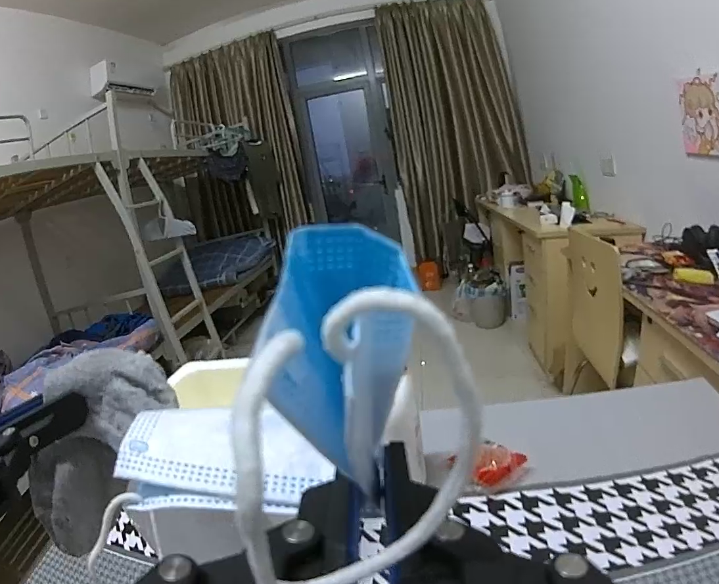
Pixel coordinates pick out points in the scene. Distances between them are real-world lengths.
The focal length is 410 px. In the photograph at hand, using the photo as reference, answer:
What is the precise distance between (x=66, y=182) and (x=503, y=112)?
3451 millimetres

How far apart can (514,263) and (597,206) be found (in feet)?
2.22

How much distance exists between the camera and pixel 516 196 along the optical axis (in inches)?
104.34

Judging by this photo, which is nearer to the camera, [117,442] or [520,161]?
[117,442]

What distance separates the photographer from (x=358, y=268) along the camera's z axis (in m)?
0.09

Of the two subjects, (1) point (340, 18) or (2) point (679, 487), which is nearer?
(2) point (679, 487)

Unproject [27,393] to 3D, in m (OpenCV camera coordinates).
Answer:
(-1.150, 0.295, 1.005)

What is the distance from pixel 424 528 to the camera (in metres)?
0.06

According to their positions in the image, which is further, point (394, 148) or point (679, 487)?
point (394, 148)

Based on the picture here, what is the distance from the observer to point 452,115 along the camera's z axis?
3.40 m

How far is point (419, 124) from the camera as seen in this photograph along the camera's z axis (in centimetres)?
346.1

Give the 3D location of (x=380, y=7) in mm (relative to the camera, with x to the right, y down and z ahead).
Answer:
(171, -2760, 3158)

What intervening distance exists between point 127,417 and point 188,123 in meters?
4.04

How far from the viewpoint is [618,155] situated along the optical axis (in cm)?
168.9

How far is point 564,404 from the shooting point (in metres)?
0.48

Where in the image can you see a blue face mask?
[342,339]

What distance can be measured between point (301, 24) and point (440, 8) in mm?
1331

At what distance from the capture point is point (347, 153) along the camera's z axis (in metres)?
3.81
